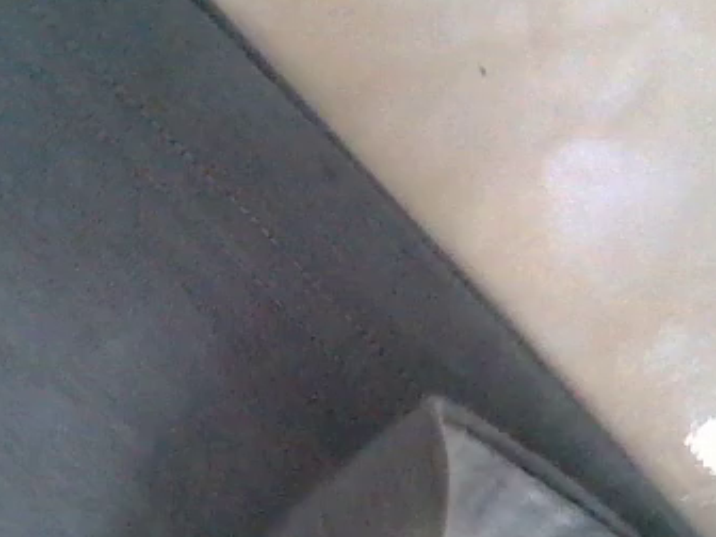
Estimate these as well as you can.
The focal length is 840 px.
How far into the scene is the spot at (75,18), counting from the camera? Roughly is fine.
Answer: 12 cm
What's the 3D distance the spot at (674,246) to the spot at (90,359)? Roughly is fine.
Answer: 9 cm
How far does the spot at (282,116) sit from the spot at (82,386)? Roughly is fine.
Answer: 5 cm
Check whether the distance from the camera to the spot at (674,246) is below 8.9 cm. True or false?
Answer: false
From the camera's point of view, is the spot at (90,359) more than 20 cm away? True or false?
Answer: false
